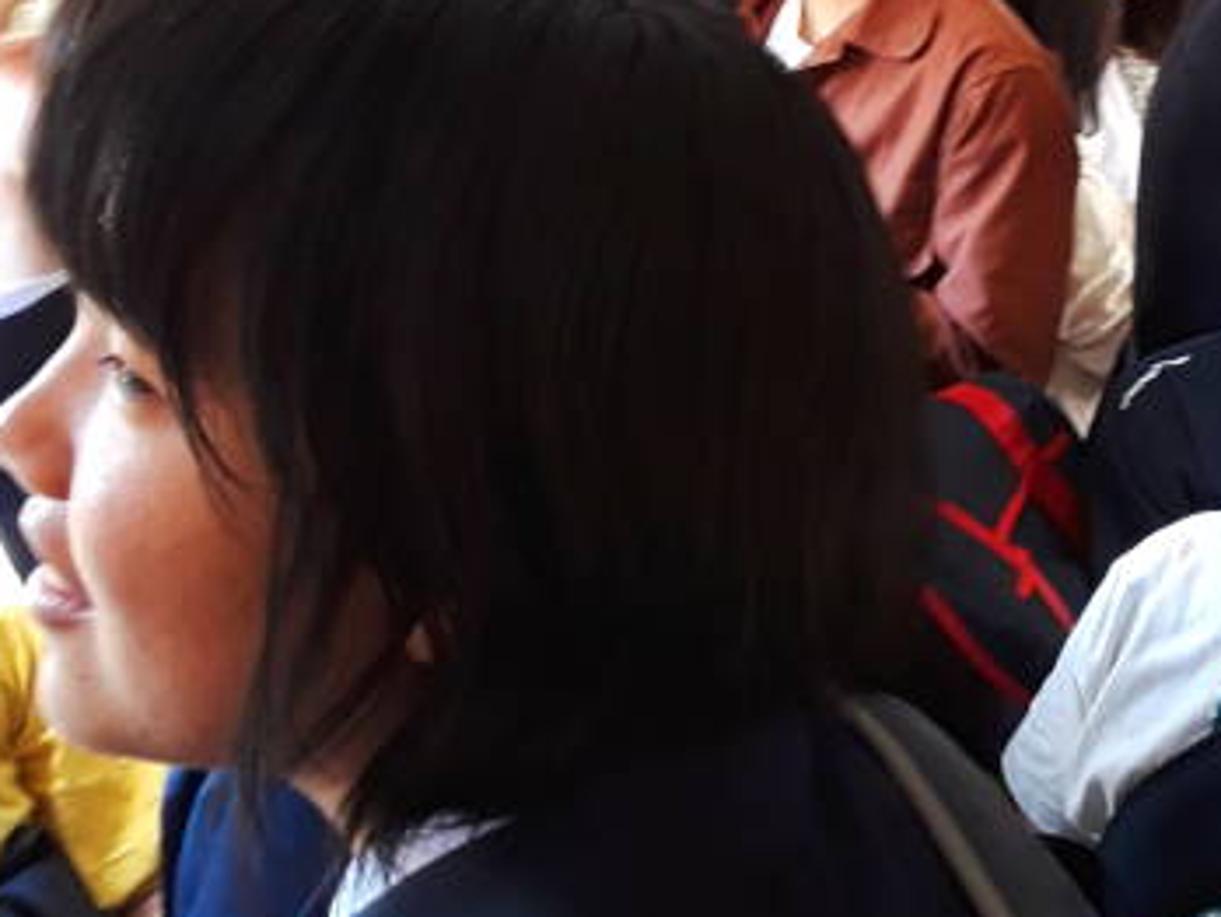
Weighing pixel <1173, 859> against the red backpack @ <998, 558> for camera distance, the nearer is pixel <1173, 859>.
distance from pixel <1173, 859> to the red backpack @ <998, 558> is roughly three hundred eighty-nine millimetres
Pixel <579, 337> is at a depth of nine hundred twenty-eight millimetres.
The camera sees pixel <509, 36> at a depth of nine hundred forty-nine millimetres.
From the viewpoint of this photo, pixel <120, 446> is nine hundred seventy-four millimetres away.
